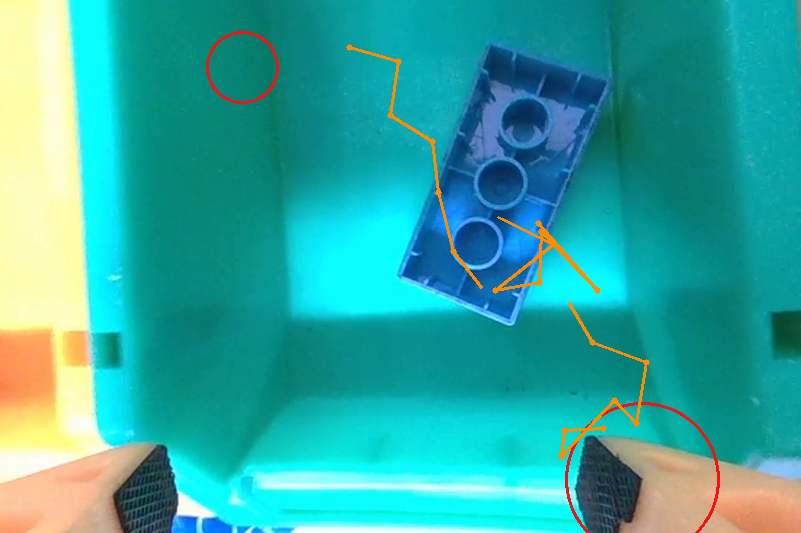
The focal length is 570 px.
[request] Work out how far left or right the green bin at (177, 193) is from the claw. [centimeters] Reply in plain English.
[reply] Lining my fingers up with the green bin at (177, 193) takes a sideways move of 4 cm left.
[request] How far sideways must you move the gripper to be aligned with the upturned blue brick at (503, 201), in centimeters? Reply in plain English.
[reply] The off-center distance of the upturned blue brick at (503, 201) from the gripper centerline is 3 cm right.
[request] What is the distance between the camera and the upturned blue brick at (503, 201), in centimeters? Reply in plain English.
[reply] The estimated depth of the upturned blue brick at (503, 201) from the camera is 15 cm.
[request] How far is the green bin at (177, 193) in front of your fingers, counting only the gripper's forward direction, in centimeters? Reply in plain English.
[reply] The green bin at (177, 193) lies ahead of the gripper tips, along the gripper axis, by 5 cm.
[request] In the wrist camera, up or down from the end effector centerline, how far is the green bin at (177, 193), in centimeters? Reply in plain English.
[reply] According to the wrist camera, the green bin at (177, 193) sits relative to the claw's center line at 3 cm up.
